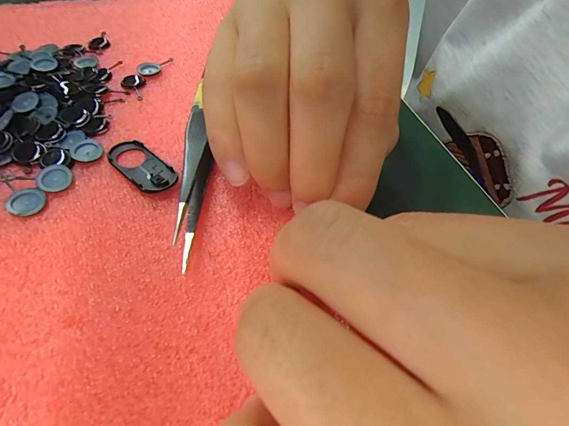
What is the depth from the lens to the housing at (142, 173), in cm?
12.4
